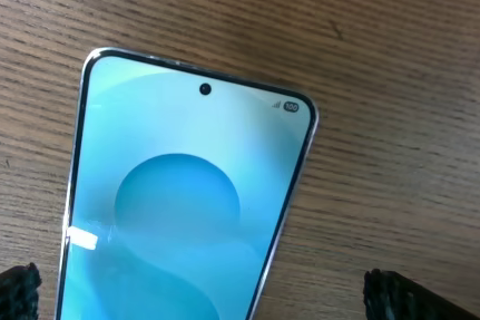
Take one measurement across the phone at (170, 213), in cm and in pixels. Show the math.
Real size ≈ 7.2 cm
Edges: (67, 201), (281, 227)
Apparent size = √((281 - 67)² + (227 - 201)²) = 216 px
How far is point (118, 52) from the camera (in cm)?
10.4
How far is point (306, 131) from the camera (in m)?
0.111
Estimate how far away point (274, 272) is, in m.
0.137
